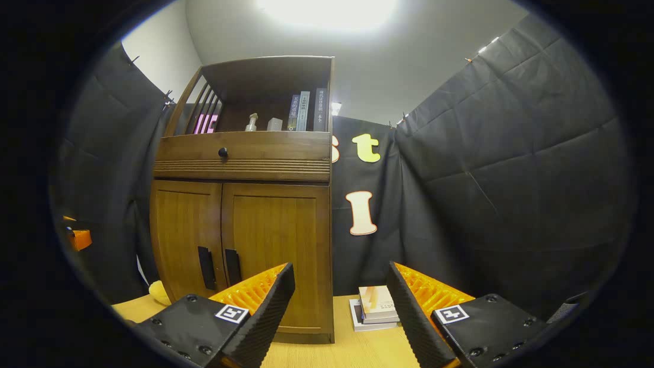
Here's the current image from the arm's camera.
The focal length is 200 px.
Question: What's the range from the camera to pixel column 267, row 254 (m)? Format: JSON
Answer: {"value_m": 0.417}

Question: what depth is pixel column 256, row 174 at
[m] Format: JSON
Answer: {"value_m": 0.445}

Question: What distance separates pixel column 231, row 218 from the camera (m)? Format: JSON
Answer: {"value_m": 0.423}

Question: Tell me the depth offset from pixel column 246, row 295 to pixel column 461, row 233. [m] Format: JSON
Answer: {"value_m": 0.589}

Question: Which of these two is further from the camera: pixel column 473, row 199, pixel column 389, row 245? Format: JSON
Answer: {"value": "pixel column 389, row 245"}

